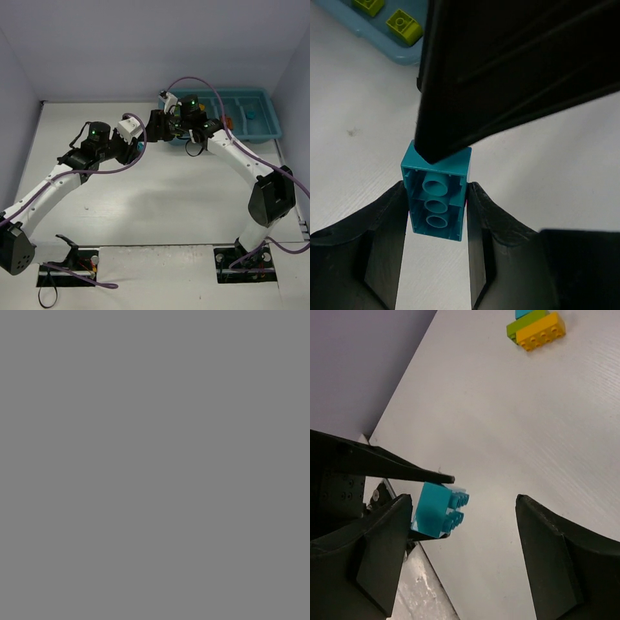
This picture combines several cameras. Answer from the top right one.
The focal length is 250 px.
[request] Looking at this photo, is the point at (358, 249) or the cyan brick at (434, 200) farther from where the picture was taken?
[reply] The cyan brick at (434, 200)
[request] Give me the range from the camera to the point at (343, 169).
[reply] Around 35.0 cm
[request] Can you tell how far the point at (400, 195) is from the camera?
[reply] Around 11.9 cm
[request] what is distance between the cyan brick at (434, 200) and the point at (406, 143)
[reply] Around 24.8 cm
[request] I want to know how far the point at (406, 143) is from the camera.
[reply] Around 36.6 cm
